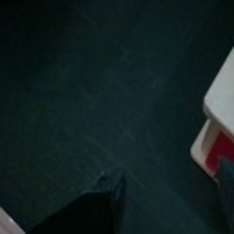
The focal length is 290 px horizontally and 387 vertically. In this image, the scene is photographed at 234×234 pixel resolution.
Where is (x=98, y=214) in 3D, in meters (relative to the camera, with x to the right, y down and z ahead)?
(-0.006, 0.025, 0.098)

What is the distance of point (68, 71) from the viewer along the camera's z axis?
308 millimetres

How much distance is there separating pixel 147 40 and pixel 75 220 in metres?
0.227

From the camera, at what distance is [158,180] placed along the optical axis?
10.21 inches

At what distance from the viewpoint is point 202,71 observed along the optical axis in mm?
279

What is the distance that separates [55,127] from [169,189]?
0.122 m

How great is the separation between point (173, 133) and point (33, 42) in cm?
16.9

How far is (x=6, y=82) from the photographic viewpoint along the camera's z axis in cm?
31.9

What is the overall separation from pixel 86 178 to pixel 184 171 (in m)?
0.092

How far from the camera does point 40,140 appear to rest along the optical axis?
293 millimetres

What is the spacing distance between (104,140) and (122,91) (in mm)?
41

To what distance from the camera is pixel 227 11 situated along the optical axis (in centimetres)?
29.0

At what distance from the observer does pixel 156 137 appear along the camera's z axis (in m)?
0.270

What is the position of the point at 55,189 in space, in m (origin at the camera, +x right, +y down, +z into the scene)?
(-0.058, 0.052, 0.277)

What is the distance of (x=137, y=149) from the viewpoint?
27.1 centimetres

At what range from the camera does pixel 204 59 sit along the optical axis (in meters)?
0.282

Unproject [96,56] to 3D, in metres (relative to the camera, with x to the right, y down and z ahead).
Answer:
(-0.020, -0.046, 0.306)

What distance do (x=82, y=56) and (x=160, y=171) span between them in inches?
4.85
